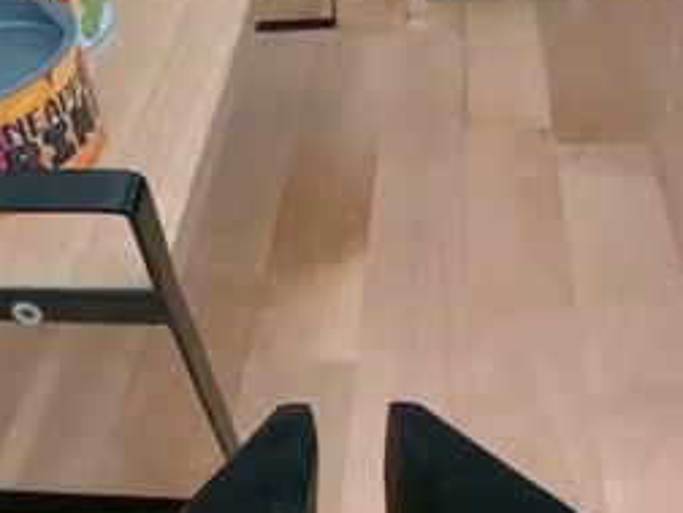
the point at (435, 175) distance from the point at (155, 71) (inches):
8.6
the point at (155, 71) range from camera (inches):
10.9
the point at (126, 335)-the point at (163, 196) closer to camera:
point at (163, 196)
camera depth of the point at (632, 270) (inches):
16.0
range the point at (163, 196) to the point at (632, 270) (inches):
9.9
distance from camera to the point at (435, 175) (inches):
18.4
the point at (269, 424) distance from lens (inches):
3.8
